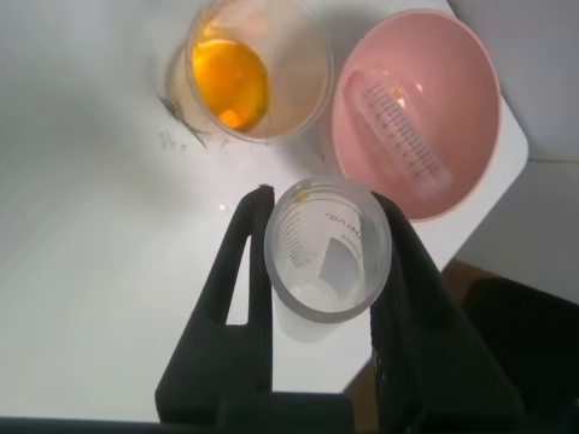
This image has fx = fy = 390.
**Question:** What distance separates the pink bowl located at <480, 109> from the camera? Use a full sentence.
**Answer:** Measured from the camera, the pink bowl located at <480, 109> is 0.315 m away.

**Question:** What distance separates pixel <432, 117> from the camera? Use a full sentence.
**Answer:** Measured from the camera, pixel <432, 117> is 0.341 m away.

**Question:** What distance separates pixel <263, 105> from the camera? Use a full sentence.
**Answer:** Measured from the camera, pixel <263, 105> is 0.307 m away.

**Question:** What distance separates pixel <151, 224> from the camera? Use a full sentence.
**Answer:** Measured from the camera, pixel <151, 224> is 0.295 m away.

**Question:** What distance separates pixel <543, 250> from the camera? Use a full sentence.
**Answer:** Measured from the camera, pixel <543, 250> is 0.594 m away.

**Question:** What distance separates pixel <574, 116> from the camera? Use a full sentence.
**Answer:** Measured from the camera, pixel <574, 116> is 0.359 m away.

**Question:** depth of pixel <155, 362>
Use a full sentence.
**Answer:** Relative to the camera, pixel <155, 362> sits at a depth of 0.316 m.

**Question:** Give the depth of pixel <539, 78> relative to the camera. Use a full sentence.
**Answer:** The depth of pixel <539, 78> is 0.354 m.

